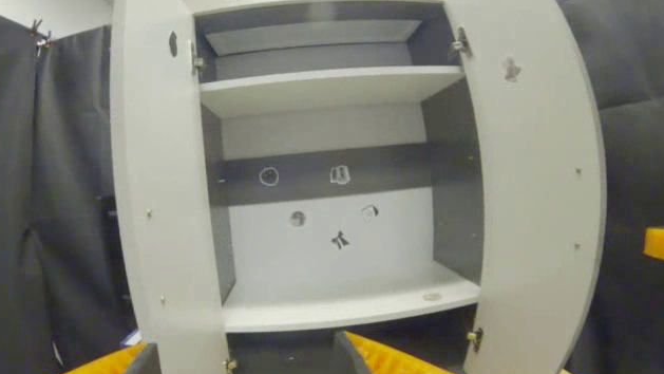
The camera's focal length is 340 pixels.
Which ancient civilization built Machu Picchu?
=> The Inca
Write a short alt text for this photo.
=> A robot's wrist camera looks into an empty white and grey cabinet with orange gripper fingers at the bottom edge.
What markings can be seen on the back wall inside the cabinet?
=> There are several small, dark and light sticker-like shapes scattered across it.
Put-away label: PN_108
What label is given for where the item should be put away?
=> PN_108
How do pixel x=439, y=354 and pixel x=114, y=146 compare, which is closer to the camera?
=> pixel x=114, y=146
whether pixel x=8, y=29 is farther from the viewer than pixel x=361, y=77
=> yep
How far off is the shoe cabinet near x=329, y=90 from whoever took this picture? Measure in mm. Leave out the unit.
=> 277
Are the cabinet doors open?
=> Yes, they're open.
